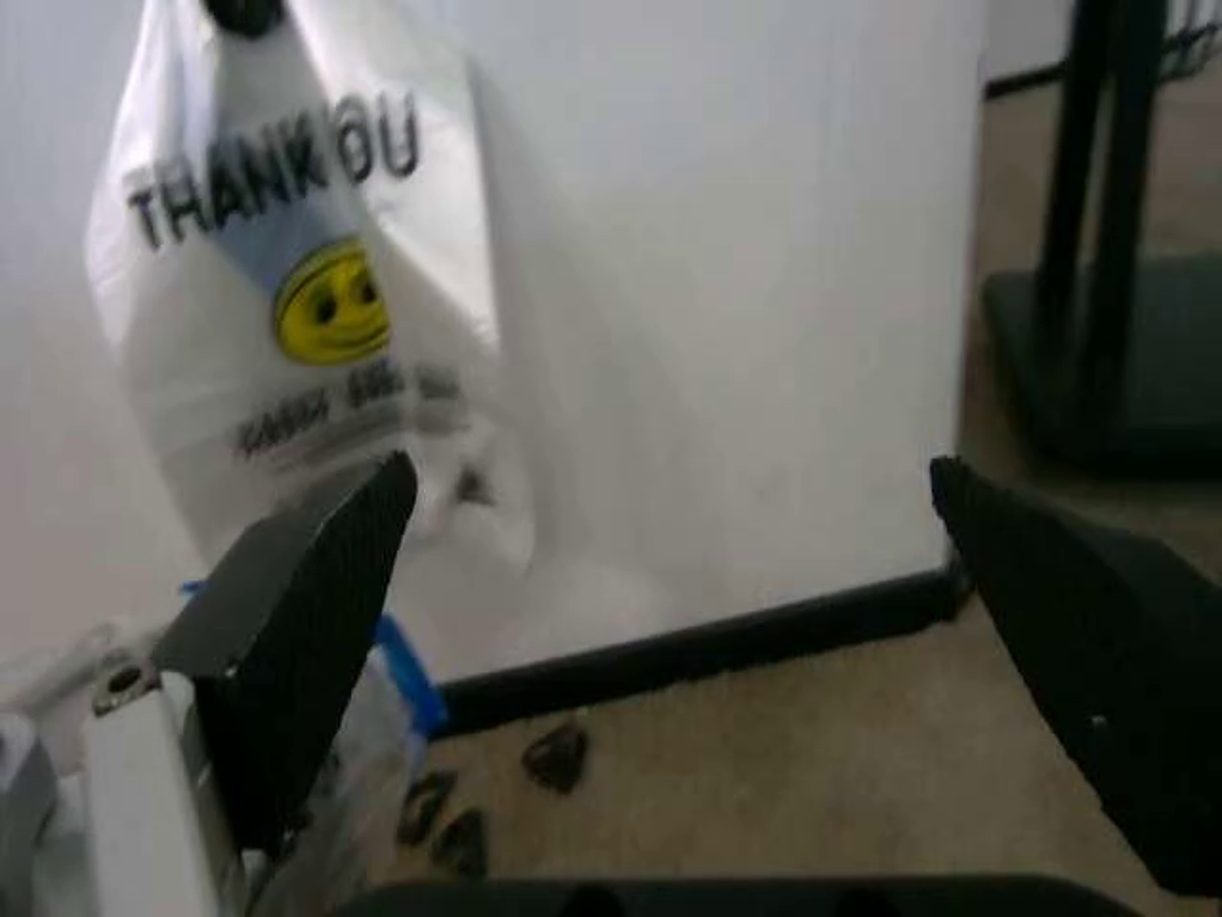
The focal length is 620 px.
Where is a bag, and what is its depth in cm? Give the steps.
Location: (287, 243)
Opposite edges: (100, 315), (488, 259)
Size in the image = sqrt((488 - 100)^2 + (315 - 259)^2) = 392 px
Real size ≈ 28.0 cm
Distance = focal length * real size / size in the image = 620 * 28.0 / 392 = 44.3 cm
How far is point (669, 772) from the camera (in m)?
0.57
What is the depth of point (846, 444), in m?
0.56
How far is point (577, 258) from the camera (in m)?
0.49
